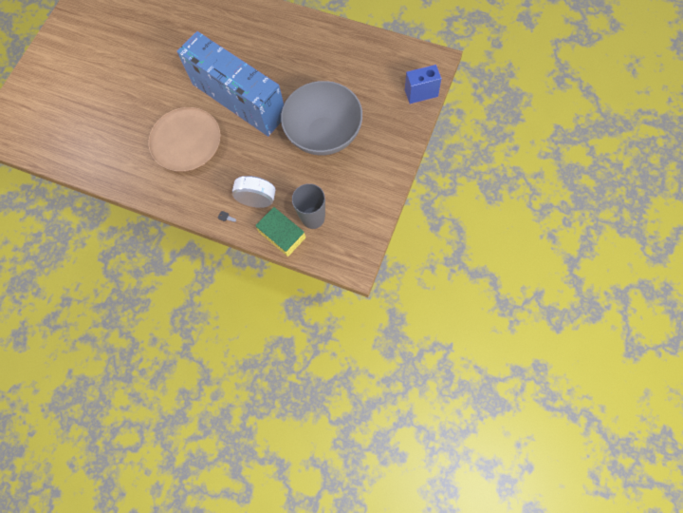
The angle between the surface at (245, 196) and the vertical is 1°.
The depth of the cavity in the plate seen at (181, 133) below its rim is 1 cm.
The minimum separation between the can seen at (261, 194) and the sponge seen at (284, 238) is 1 cm.
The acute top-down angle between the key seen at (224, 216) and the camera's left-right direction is 24°.
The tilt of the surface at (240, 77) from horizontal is 0°.
